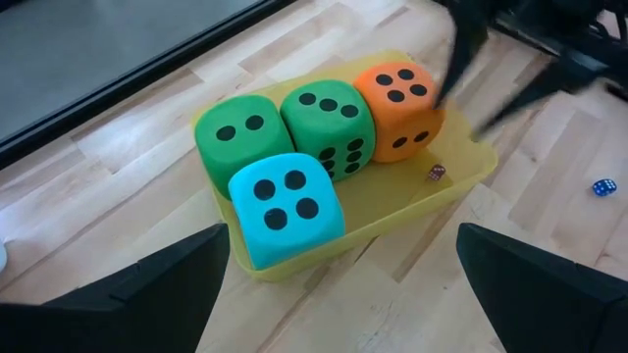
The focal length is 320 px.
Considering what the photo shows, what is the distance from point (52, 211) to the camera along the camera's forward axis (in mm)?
331

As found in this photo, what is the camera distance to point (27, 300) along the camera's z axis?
11.27 inches

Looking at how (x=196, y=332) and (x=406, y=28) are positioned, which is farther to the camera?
(x=406, y=28)

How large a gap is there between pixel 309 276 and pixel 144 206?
0.19 m

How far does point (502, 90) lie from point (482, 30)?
0.24 metres

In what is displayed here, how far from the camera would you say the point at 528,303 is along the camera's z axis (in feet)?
0.25

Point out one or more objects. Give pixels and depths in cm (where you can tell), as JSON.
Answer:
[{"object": "tiny dark-red die", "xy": [433, 172], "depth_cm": 35.0}, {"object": "shallow yellow tray", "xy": [461, 181]}]

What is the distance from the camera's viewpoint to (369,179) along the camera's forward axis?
0.35 metres

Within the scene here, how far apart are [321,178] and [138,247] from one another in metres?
0.20

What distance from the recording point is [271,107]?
295 mm

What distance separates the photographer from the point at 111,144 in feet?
1.24

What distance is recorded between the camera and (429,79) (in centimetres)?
32.3

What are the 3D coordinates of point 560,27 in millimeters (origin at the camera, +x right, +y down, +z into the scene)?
(162, -100, 208)

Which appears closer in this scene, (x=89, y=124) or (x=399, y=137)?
(x=399, y=137)

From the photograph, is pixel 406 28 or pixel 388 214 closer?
pixel 388 214

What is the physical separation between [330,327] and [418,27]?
45.6cm

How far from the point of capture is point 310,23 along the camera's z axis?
50.3 centimetres

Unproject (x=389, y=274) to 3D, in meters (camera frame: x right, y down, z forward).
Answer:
(0.069, 0.091, 0.304)
